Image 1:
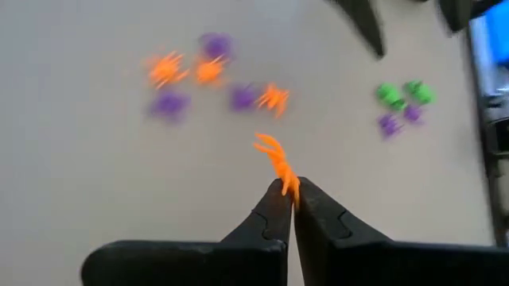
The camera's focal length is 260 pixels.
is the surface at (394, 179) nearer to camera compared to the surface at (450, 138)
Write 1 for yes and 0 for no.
1
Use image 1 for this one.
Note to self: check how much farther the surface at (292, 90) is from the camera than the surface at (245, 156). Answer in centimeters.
3.3
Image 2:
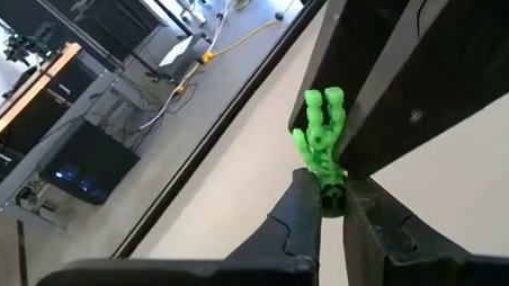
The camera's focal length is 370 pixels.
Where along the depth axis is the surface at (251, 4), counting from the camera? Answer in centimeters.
350.1
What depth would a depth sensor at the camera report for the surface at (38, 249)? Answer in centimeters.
291.9
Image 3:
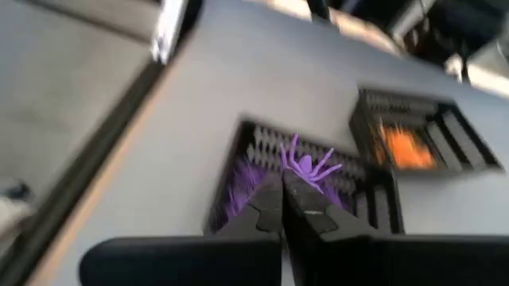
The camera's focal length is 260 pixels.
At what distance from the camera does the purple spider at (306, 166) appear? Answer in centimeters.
23.9
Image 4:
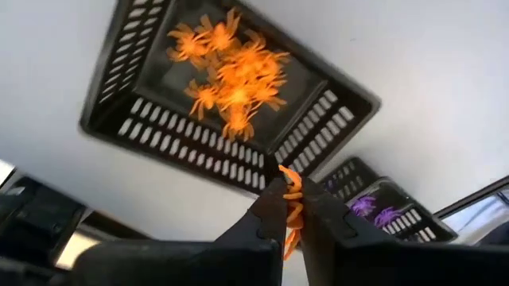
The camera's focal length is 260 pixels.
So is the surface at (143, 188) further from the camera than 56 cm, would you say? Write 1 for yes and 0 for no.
0
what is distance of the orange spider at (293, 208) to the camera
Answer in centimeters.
9.3
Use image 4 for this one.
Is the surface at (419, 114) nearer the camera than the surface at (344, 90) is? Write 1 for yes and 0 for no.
0
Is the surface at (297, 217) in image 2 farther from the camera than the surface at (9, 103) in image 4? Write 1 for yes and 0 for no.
0
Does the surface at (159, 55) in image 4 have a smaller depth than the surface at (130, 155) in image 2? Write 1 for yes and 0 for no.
1
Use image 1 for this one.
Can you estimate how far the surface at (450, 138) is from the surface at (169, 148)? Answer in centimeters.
32.0
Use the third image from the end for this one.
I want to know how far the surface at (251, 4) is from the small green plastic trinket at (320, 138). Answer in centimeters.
365.7
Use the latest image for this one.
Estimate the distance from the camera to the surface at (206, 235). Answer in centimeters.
31.2
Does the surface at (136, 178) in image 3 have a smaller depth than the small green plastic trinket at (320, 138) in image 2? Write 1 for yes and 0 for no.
0
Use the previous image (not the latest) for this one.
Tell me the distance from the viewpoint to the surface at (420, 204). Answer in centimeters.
29.8
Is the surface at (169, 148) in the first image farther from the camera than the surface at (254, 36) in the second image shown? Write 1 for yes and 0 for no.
0
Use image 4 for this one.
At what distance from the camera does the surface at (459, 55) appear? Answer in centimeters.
21.0
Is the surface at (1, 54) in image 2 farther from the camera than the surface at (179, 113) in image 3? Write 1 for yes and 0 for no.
1
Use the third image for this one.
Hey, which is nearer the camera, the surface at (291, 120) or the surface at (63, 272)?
surface at (63, 272)
